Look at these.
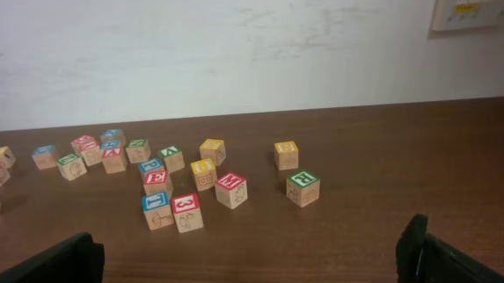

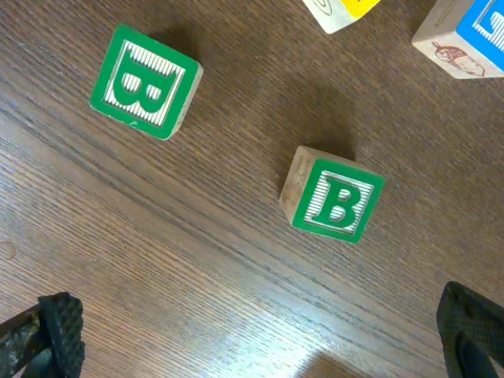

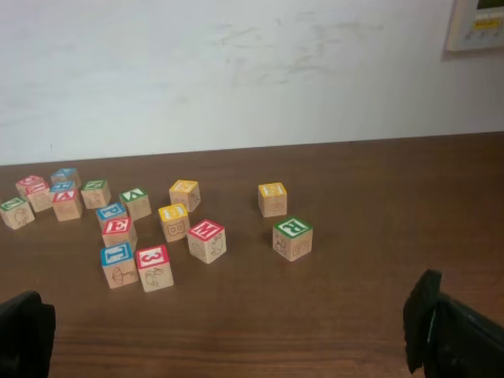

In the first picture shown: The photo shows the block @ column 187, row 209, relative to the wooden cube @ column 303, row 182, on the left.
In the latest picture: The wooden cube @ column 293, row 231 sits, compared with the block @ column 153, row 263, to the right in the photo.
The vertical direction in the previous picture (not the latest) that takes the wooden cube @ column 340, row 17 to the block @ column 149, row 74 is down.
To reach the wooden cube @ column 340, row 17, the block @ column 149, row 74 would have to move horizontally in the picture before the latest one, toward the right.
